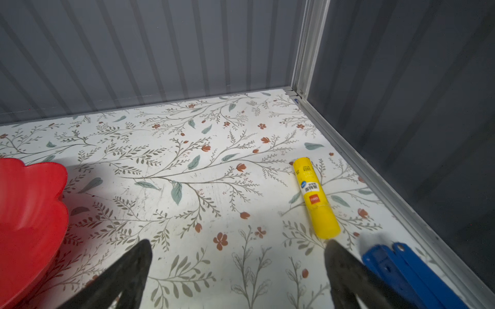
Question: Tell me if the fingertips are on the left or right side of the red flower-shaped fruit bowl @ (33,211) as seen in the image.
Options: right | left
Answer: right

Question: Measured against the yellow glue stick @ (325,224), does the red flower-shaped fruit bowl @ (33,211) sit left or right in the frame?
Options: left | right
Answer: left

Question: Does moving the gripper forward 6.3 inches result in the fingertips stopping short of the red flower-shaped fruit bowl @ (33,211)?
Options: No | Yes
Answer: No

